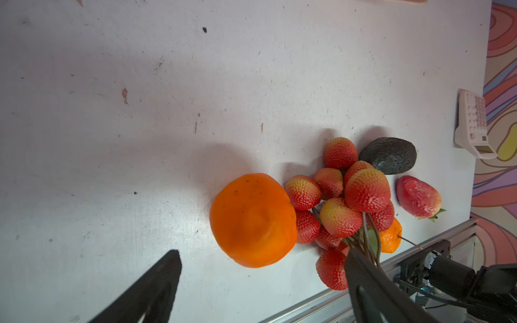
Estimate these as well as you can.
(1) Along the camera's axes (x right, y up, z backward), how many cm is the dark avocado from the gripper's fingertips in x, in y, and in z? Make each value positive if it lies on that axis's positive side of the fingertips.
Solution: (17.4, 5.7, -14.6)
